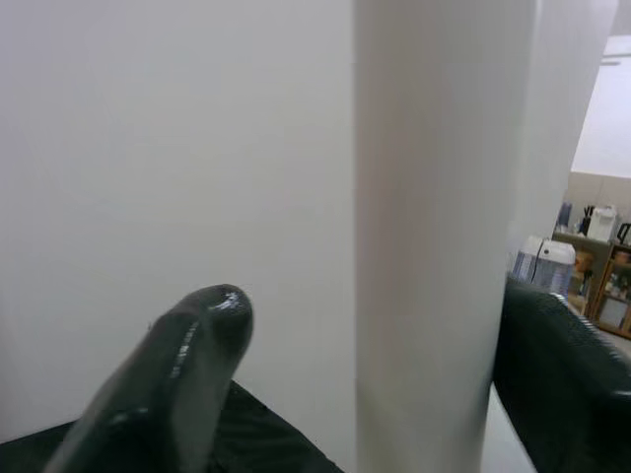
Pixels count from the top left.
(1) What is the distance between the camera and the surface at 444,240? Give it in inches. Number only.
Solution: 2.5
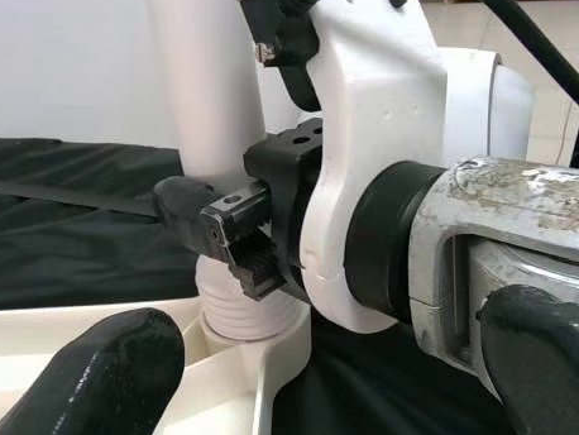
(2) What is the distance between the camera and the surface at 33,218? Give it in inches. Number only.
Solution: 15.8
